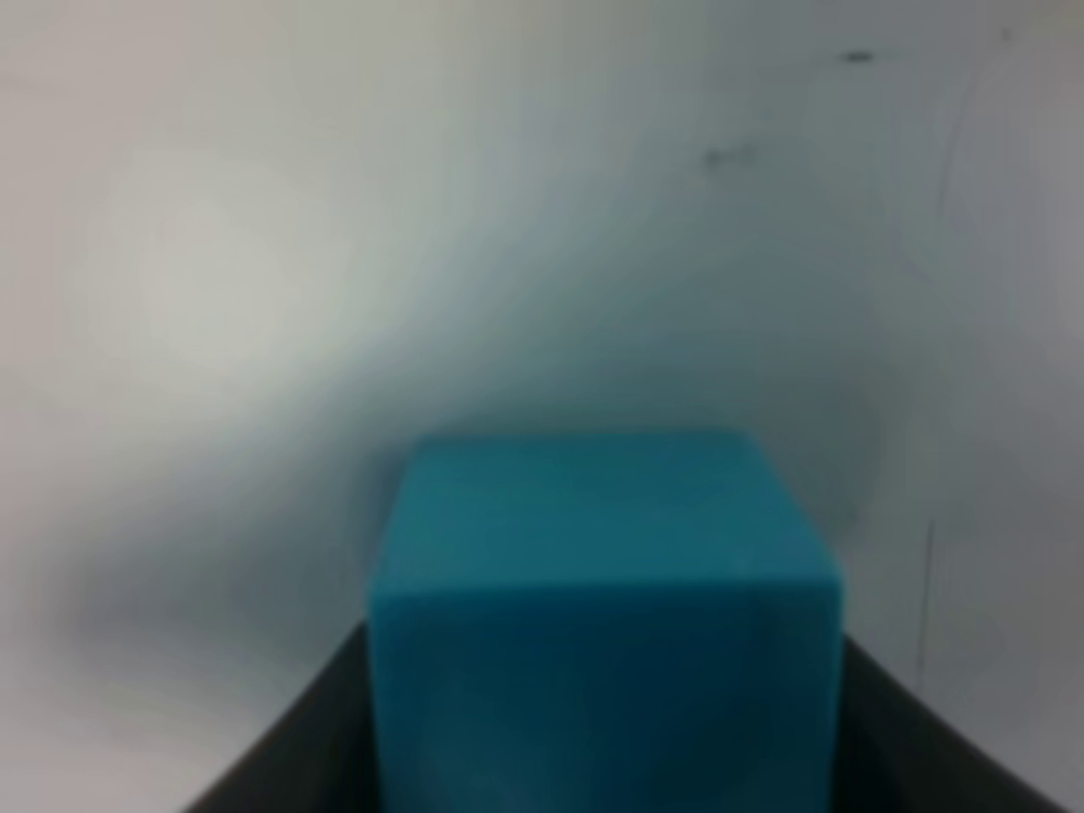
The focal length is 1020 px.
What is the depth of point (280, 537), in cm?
10.9
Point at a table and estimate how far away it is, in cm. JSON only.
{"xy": [221, 254], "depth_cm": 10.2}
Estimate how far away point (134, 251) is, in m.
0.102
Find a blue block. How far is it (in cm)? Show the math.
Location: (605, 559)
Edges: (368, 621), (840, 621)
Apparent size = 840 - 368 = 472 px
Real size ~ 3.6 cm
Depth = focal length * real size / apparent size = 1020 * 3.6 / 472 = 7.8 cm
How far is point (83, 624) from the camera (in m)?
0.111
